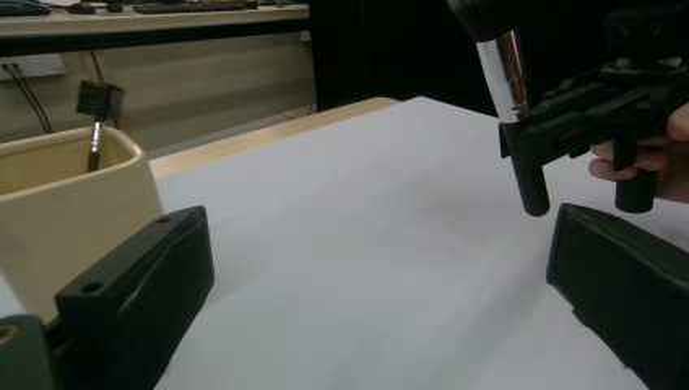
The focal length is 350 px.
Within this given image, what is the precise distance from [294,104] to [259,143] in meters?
1.453

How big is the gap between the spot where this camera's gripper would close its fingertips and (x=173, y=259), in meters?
0.061

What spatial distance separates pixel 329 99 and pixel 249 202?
1.233 m

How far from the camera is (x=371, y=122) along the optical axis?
1.867 ft

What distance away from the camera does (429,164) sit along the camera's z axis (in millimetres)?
445

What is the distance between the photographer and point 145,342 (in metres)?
0.063

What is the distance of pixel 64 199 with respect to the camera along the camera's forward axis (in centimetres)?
17.6

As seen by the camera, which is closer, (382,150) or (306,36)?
(382,150)

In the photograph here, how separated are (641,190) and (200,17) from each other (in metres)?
1.477

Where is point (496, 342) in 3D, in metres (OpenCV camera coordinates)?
(0.098, 0.096, 0.228)

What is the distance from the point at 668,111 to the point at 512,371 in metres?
0.174

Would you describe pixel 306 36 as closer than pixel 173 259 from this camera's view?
No

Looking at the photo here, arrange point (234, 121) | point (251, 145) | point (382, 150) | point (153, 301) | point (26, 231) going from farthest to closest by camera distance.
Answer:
point (234, 121) → point (251, 145) → point (382, 150) → point (26, 231) → point (153, 301)

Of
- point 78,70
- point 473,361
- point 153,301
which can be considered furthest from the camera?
point 78,70

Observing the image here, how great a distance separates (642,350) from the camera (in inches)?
2.52

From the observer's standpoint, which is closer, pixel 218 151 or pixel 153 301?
pixel 153 301

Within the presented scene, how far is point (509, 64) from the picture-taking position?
0.184m

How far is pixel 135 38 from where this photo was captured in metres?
0.922

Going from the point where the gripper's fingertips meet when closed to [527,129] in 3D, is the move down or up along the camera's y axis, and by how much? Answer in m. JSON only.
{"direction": "up", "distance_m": 0.046}

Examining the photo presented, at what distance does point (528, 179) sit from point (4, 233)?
0.940 ft

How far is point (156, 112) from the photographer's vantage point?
4.667 feet

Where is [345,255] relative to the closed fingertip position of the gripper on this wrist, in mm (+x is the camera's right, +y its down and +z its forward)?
(-10, 44, 182)

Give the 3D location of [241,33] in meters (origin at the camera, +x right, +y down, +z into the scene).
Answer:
(-0.337, -0.525, 1.139)

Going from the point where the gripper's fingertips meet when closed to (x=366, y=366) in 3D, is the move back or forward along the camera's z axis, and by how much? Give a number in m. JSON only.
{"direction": "forward", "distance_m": 0.098}

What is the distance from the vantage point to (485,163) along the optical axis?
450 mm

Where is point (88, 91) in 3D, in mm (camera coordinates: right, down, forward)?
(-170, -68, 232)
